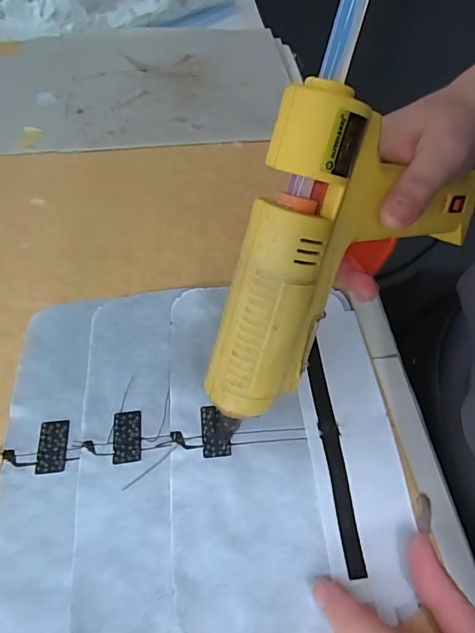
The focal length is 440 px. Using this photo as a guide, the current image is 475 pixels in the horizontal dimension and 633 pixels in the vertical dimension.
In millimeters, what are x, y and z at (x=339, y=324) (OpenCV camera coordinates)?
(71, 4, 309)

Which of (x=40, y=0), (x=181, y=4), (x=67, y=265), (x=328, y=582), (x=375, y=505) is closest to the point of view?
(x=328, y=582)

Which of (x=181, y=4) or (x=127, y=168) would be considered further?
(x=181, y=4)

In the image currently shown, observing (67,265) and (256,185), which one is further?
(256,185)

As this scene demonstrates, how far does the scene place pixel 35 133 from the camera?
1.256 feet

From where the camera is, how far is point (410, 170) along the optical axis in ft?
0.703

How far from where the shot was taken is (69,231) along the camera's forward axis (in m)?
0.339

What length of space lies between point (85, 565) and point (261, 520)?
0.092 meters

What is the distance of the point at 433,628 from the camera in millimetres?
228

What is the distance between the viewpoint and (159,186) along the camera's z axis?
0.365m

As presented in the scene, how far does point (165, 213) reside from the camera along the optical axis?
0.352m

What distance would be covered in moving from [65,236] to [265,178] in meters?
0.174

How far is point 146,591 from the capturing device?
0.228m

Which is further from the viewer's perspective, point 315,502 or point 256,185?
point 256,185

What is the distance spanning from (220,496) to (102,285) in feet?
0.540

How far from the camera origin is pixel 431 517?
0.255 meters

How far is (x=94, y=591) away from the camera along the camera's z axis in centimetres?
22.7

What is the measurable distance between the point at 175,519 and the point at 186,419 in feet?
0.170

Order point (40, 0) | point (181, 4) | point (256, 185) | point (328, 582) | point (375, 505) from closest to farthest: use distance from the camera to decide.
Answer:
point (328, 582) → point (375, 505) → point (256, 185) → point (40, 0) → point (181, 4)

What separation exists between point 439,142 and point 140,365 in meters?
0.216

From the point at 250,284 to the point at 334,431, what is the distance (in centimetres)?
11.9

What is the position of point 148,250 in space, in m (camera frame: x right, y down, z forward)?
(-0.069, -0.053, 0.333)

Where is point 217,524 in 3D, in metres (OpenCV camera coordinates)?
(-0.011, 0.108, 0.242)
